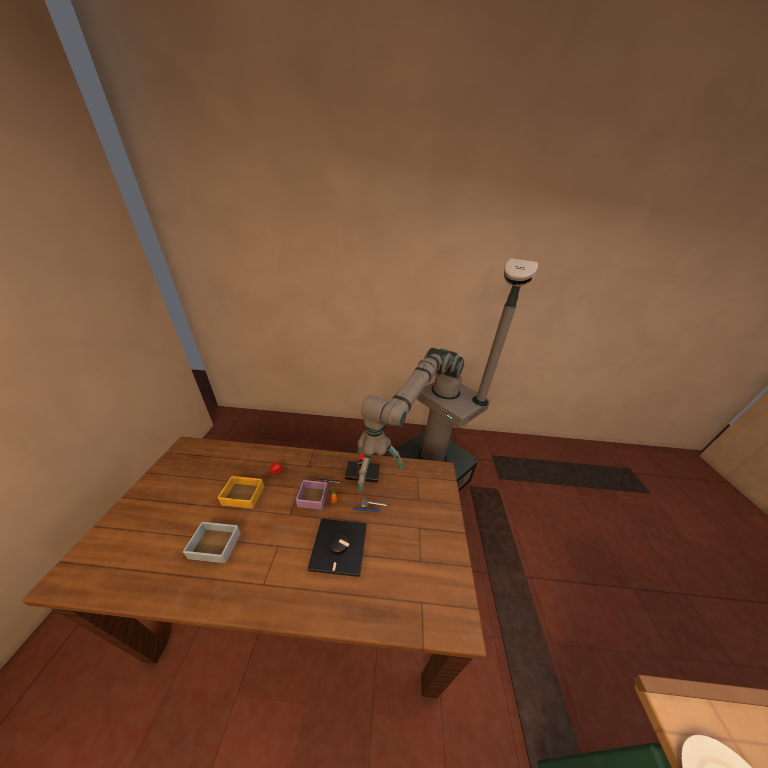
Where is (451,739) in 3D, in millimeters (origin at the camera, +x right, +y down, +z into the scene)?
(280, 1476, 1130)

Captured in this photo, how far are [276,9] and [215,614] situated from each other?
2.561 m

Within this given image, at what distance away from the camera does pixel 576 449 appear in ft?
8.389

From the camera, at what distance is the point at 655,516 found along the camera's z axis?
2.027 meters

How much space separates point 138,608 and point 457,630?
0.963 metres

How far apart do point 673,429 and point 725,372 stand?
24.53 inches

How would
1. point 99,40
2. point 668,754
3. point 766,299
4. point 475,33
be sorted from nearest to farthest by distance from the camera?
point 668,754 < point 475,33 < point 99,40 < point 766,299

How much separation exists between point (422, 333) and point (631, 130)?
61.97 inches

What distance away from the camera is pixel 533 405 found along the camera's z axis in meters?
2.497

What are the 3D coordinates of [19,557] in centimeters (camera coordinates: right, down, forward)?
(-168.0, 80.0, 125.5)

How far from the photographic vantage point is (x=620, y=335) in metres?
2.078

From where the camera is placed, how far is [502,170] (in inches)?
62.68

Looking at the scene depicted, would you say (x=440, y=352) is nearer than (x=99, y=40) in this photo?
Yes

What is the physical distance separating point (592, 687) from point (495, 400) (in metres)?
1.764

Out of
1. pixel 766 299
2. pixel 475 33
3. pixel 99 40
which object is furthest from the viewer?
pixel 766 299

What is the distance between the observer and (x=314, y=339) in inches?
90.24

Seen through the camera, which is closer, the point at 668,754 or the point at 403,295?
the point at 668,754

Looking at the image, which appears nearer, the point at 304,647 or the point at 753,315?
the point at 304,647

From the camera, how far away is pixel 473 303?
2.028 m

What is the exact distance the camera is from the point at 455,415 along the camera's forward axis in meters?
1.474

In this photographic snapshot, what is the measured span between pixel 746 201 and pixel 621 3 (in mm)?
1278

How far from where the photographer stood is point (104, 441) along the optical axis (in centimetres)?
158.6

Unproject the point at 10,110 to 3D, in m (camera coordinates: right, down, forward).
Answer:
(-1.517, -1.111, 1.106)
